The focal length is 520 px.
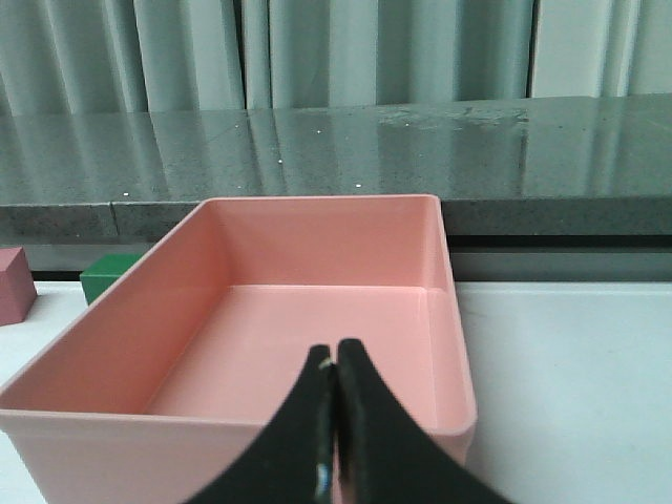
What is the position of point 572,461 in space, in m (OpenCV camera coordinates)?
(0.151, 0.139, 0.328)

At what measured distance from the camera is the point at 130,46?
3.691 ft

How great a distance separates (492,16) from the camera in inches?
40.47

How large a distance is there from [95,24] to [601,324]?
1.15 meters

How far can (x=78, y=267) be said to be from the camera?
0.60 metres

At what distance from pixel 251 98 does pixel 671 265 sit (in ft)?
2.80

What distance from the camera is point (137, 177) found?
0.65 m

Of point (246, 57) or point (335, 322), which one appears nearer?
point (335, 322)

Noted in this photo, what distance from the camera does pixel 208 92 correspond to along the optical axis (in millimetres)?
1123

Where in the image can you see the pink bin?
(233, 446)

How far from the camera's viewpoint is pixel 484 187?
53.7 cm

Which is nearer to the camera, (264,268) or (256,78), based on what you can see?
(264,268)

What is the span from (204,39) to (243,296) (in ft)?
2.42

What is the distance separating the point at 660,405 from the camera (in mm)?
368

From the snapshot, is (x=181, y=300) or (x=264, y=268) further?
(x=264, y=268)

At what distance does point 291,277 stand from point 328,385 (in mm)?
460

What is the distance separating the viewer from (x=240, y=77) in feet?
3.66

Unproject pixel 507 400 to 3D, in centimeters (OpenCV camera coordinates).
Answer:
(12.8, 11.8, 38.1)
